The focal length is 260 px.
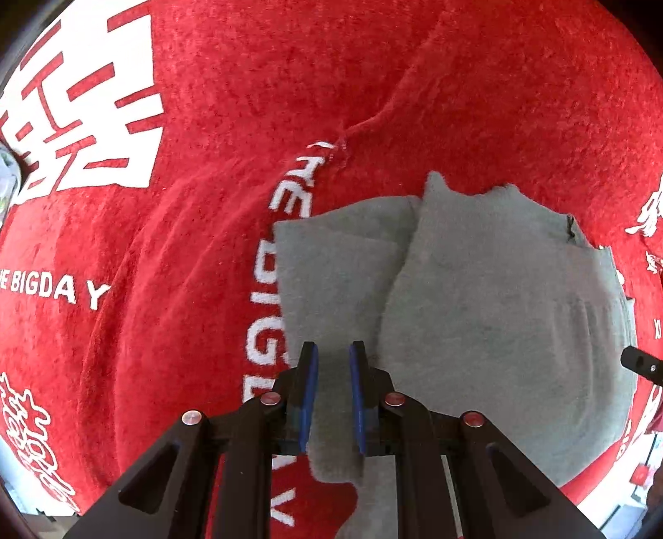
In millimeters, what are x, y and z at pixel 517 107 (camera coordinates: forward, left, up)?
(158, -175, 156)

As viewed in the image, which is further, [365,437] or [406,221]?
[406,221]

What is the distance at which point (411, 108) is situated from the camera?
18.6 centimetres

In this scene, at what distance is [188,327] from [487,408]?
0.22 m

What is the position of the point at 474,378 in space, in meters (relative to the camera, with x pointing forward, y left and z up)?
(0.140, -0.094, -0.071)

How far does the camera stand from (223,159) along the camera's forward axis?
0.787 ft

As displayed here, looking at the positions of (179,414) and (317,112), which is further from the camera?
(317,112)

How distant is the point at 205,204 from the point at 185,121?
12.4cm

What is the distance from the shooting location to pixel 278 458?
0.464ft

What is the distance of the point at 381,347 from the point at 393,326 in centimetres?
1.6

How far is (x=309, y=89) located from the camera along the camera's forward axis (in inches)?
7.61

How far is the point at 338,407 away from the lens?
136 mm

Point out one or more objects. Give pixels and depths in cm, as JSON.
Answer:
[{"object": "grey garment", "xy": [478, 299], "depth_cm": 16.7}, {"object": "red cloth", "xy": [215, 173], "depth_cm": 23.2}]

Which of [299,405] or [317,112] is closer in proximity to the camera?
[299,405]

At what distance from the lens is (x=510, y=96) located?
0.15 metres

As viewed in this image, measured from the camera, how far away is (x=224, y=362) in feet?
0.54

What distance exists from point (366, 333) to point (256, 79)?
241 mm

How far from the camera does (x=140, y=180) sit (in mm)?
236
